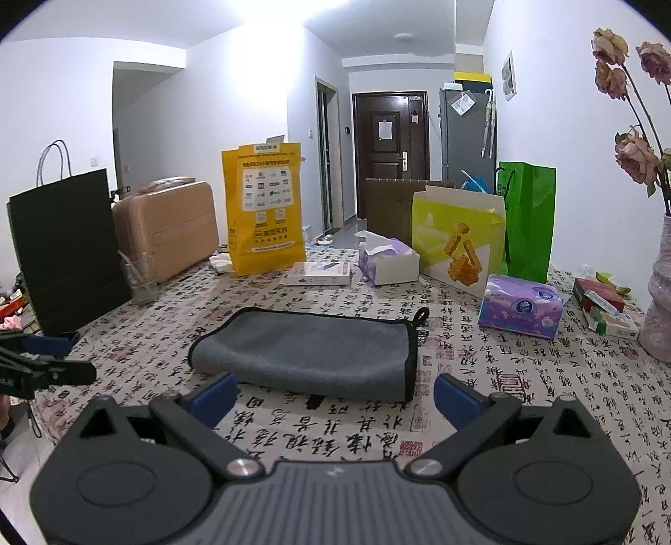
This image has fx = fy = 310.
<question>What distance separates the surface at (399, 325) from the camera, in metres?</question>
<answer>0.467 m</answer>
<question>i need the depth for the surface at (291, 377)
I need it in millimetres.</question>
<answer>352 mm</answer>
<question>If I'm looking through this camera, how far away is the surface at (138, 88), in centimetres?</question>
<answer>270.3 cm</answer>
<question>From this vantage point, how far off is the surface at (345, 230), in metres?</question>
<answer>4.127 m</answer>
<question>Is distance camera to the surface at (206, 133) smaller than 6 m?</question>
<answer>Yes</answer>
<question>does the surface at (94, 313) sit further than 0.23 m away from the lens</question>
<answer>Yes</answer>
